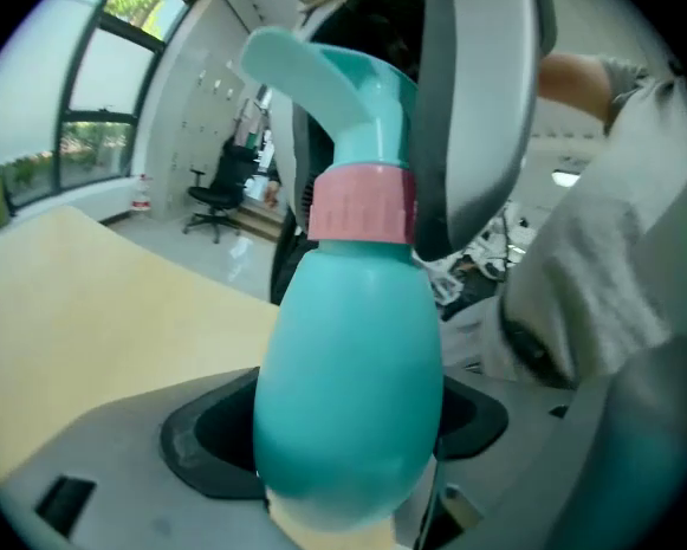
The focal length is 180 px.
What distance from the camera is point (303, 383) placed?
5.7cm

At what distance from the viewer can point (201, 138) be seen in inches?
58.31

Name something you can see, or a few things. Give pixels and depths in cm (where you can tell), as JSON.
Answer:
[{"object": "round teal plastic spray bottle", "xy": [351, 358], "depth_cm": 5.5}, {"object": "pink plastic ring", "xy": [363, 205]}]

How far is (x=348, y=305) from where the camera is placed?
0.06 m

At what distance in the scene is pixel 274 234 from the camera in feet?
7.52

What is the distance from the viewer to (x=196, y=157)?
1566mm

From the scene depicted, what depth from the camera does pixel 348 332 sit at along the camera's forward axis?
0.186 feet

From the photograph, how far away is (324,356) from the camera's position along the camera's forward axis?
56 millimetres

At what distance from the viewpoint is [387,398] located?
5.3 centimetres
